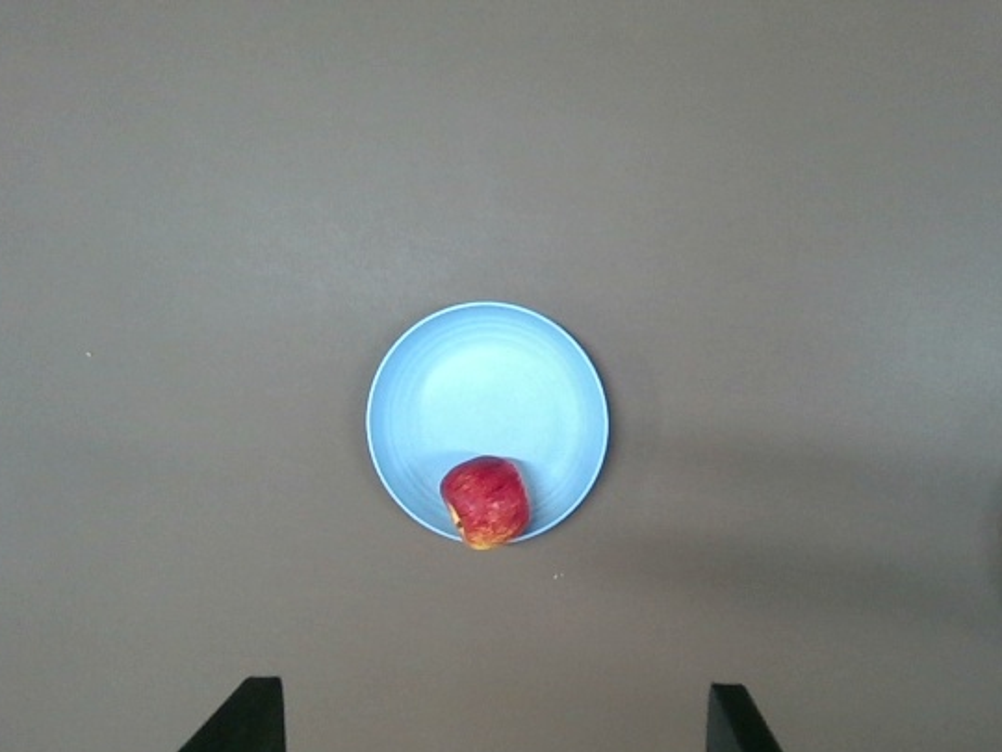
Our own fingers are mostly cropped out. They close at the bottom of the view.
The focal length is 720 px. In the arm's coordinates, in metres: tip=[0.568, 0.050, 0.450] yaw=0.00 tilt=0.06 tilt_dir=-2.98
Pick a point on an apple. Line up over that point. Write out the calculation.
Apple: pixel (485, 492)
Spot straight below the gripper: (563, 475)
Error right in the picture ~ -0.058 m
Error up in the picture ~ -0.005 m
Picture right, in the arm's axes = (cos(yaw), sin(yaw)) = (cos(0.00), sin(0.00)) = (1.000, 0.000)
Picture up, in the arm's axes = (-sin(yaw), cos(yaw)) = (0.000, 1.000)
Move = error right * picture right + error up * picture up = -0.058 * (1.000, 0.000) + (-0.005) * (0.000, 1.000) = (-0.058, -0.005) m
New position = tip + move = (0.568, 0.050) + (-0.058, -0.005) = (0.510, 0.045) m
Length of the move = sqrt((-0.058)**2 + (-0.005)**2) = 0.058 m
Lined up to begin with (within 0.02 m)? 0.058 >= 0.02, so no
